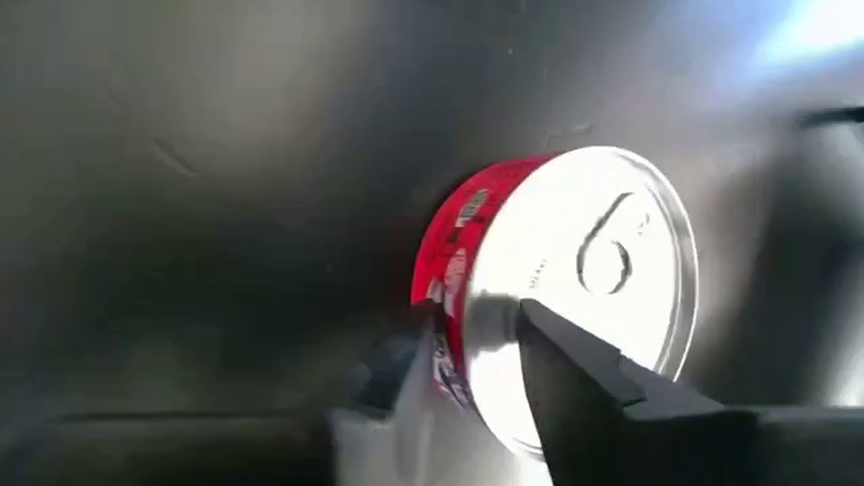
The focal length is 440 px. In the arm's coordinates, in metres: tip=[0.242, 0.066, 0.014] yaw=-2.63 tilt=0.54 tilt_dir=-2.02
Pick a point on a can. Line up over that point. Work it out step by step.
Can: pixel (559, 230)
Going straight down, the gripper lands at: (481, 317)
Offset right in the image ≈ 0.018 m
Offset up in the image ≈ 0.022 m
Image right, in the arm's axes = (cos(yaw), sin(yaw)) = (cos(-2.63), sin(-2.63)) = (-0.872, -0.490)
Image up, in the arm's axes = (-sin(yaw), cos(yaw)) = (0.490, -0.872)
Move = offset right · image right + offset up · image up = 0.018 · (-0.872, -0.490) + 0.022 · (0.490, -0.872) = (-0.005, -0.028) m
New position = tip + move = (0.242, 0.066) + (-0.005, -0.028) = (0.237, 0.038) m
Length of the move = √((-0.005)² + (-0.028)²) = 0.028 m
Lined up already (within 0.02 m)? 0.028 ≥ 0.02, so no
